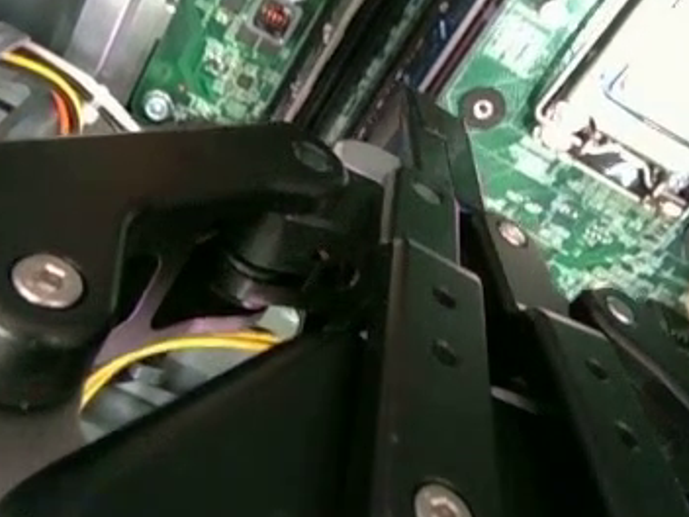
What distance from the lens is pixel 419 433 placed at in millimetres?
73

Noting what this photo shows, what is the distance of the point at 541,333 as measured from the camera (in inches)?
4.00

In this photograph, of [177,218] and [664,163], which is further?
[664,163]

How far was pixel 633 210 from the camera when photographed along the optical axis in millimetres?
214

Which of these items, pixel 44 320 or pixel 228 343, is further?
pixel 228 343

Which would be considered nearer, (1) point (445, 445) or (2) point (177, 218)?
(1) point (445, 445)

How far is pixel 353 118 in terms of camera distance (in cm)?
19.8

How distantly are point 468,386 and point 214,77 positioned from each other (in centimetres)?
14.0

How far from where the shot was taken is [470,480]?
0.232ft

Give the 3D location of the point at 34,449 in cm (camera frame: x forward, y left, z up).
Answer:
(7.2, 2.8, -1.7)

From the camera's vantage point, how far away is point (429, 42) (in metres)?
0.182

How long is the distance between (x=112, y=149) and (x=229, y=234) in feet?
0.072

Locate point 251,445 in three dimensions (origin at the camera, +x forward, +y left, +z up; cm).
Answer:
(7.3, 0.9, -1.7)

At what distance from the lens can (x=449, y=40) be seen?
179mm

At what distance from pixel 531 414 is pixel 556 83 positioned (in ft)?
0.385

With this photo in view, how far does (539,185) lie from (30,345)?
16.6cm

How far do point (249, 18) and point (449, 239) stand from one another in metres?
0.098

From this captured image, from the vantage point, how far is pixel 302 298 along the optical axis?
0.117 m

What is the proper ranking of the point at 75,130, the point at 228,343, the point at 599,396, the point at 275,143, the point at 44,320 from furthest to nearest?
the point at 228,343 → the point at 75,130 → the point at 275,143 → the point at 599,396 → the point at 44,320

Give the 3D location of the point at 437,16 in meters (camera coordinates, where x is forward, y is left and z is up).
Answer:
(0.178, -0.022, 0.057)

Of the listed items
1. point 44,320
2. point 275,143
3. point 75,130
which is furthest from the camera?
point 75,130

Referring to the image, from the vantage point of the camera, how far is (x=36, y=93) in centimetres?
18.8
